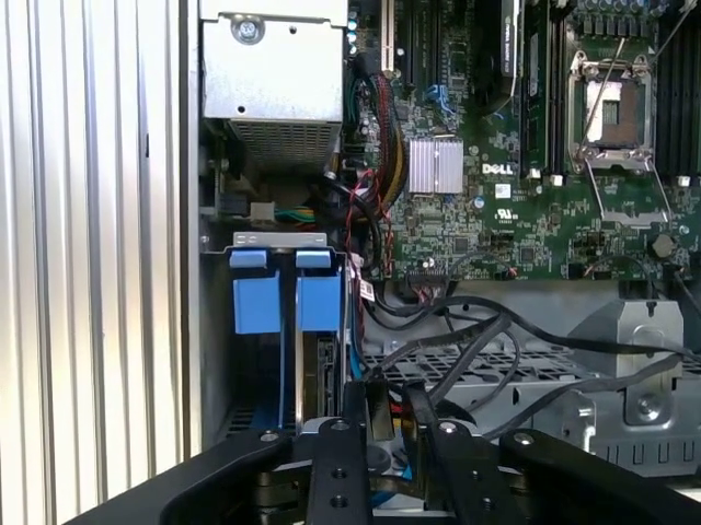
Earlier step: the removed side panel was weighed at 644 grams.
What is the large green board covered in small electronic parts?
It is a computer motherboard.

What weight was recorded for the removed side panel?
644 grams

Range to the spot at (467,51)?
35.1 centimeters from the camera.

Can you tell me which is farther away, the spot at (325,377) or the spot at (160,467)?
The spot at (160,467) is further.

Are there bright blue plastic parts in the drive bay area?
Yes, there are bright blue plastic parts there.

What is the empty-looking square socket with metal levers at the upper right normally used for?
Holding a computer processor

